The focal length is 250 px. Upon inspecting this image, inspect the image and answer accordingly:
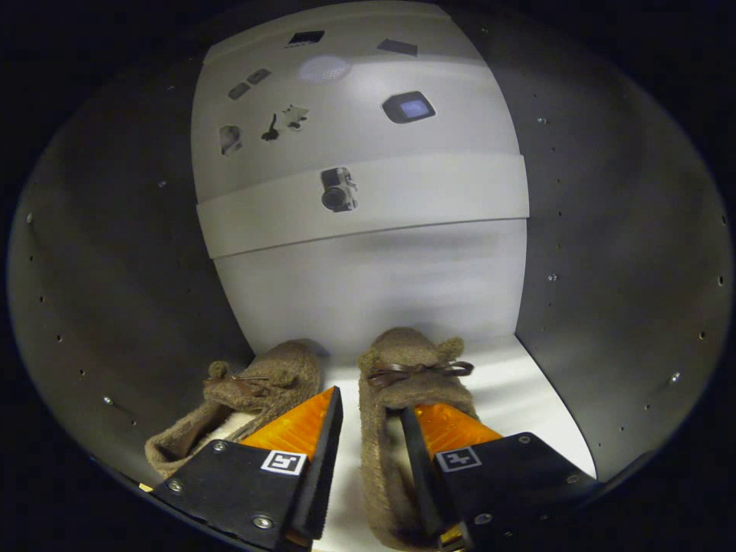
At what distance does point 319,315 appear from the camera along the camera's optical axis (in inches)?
10.14

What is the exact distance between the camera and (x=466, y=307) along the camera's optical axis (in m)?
0.24

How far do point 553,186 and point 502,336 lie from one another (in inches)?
7.78

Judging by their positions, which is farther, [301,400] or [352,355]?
[352,355]

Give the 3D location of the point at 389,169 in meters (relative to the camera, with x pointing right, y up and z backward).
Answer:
(0.019, 0.107, -0.199)

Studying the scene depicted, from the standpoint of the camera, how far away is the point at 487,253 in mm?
219

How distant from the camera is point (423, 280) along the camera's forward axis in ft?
0.77

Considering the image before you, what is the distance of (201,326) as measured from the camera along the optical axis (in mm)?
209

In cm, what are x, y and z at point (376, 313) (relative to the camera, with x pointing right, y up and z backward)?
(0.9, -4.3, -25.2)

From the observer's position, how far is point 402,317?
252 mm

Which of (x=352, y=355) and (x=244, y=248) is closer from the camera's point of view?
(x=244, y=248)

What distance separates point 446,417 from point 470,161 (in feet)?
0.73

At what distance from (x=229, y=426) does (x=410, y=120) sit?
0.32 metres

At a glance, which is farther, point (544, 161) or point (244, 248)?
point (244, 248)

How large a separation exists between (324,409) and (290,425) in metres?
0.03

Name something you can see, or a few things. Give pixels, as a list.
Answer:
- cabinet (122, 291)

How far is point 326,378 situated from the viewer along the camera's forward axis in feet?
0.84

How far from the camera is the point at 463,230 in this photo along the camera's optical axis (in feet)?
0.70
